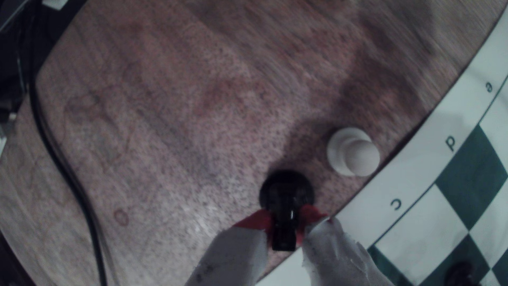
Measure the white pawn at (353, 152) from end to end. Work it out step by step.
Actual size ~ 1.9 cm
Edge pixels: (353, 175), (354, 127)
Size in the image = sqrt((354 - 353)**2 + (175 - 127)**2) = 48 px
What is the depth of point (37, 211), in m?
0.142
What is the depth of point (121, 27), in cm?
12.9
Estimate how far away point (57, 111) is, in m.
0.135
